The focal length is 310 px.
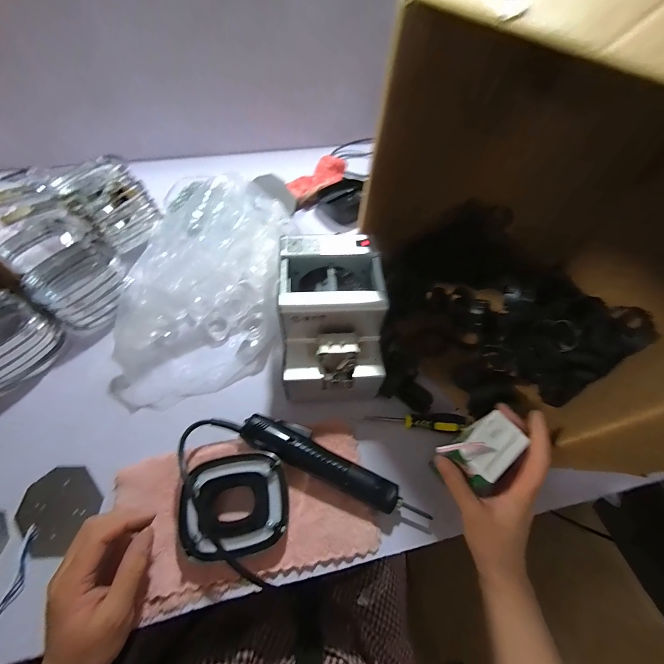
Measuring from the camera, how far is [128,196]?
0.508 meters

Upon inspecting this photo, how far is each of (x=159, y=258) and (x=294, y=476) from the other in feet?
1.255

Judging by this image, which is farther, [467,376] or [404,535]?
[467,376]

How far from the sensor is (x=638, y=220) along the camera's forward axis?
41.1 centimetres

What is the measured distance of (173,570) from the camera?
12.66 inches

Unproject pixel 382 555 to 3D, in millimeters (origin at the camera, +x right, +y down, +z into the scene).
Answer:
(56, 248, 339)

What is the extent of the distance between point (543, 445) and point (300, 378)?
0.257 metres

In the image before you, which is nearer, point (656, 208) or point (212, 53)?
point (656, 208)

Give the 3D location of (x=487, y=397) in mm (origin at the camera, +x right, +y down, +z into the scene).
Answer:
(208, 87, 408)

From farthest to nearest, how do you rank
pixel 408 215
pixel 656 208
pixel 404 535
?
1. pixel 408 215
2. pixel 656 208
3. pixel 404 535

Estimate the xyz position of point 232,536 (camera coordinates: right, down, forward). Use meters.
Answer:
(-0.103, 0.212, 0.317)

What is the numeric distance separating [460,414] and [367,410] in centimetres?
12.7

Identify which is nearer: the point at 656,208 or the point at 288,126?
the point at 656,208

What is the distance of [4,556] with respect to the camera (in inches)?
12.84

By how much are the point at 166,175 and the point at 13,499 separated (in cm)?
69.5

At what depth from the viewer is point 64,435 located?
0.398 meters

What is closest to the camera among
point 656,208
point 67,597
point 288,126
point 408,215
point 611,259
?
point 67,597

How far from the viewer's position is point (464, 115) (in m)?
0.557

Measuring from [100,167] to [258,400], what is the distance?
0.496m

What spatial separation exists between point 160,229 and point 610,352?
701mm

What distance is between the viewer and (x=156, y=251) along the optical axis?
0.486 m

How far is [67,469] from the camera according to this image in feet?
1.225

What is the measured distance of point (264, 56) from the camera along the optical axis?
657mm
